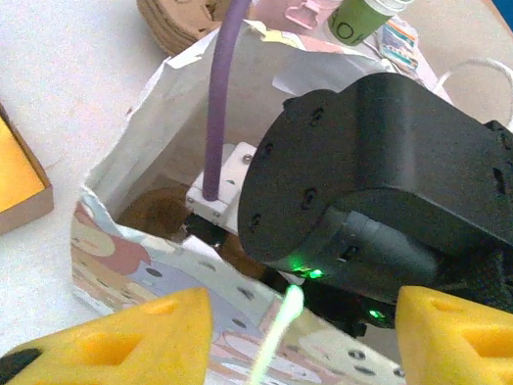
you're the gripper. is the cardboard box seen at (x=38, y=204) less than 0.7 m from your fingertips? Return JSON.
Answer: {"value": true}
